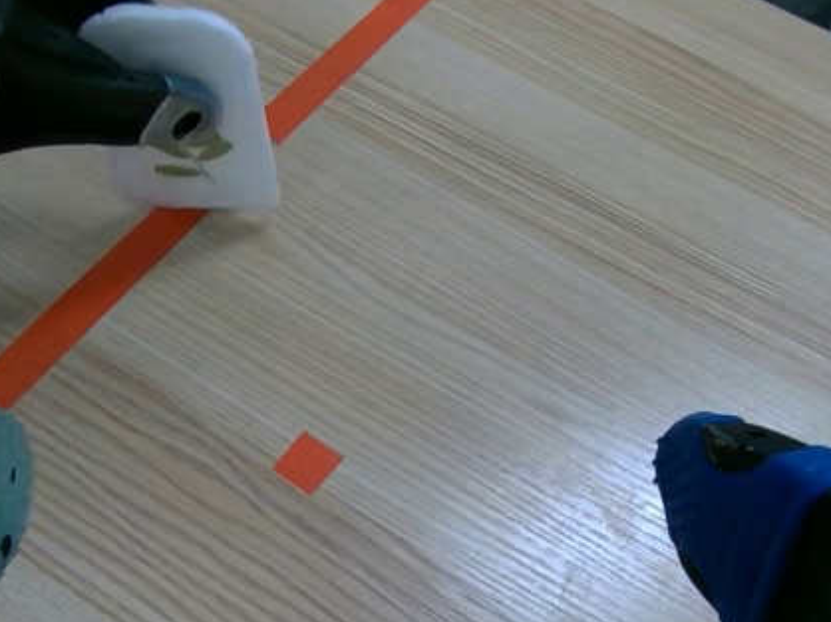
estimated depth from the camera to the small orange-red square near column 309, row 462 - 12.0 inches
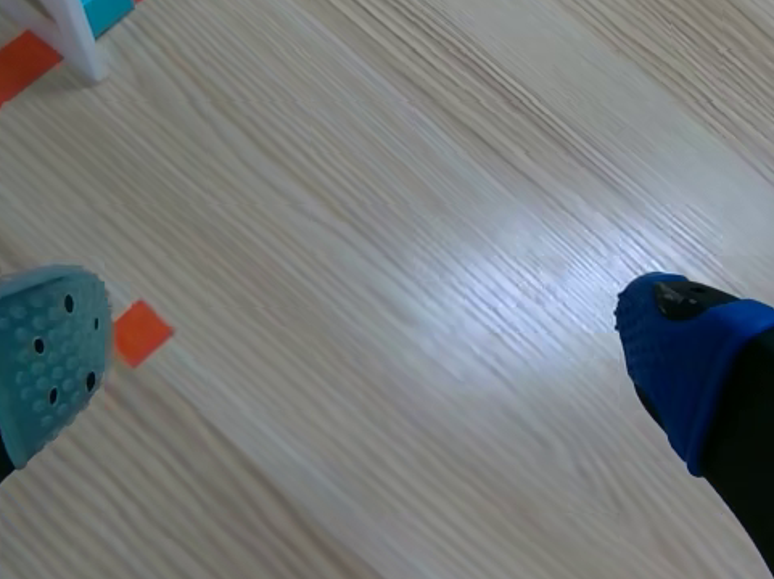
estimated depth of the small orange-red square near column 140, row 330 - 9.8 inches
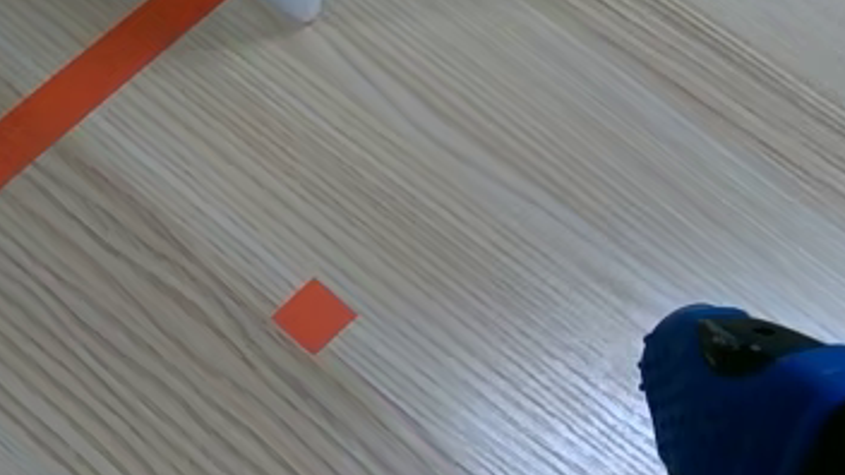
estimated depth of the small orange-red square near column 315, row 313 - 12.1 inches
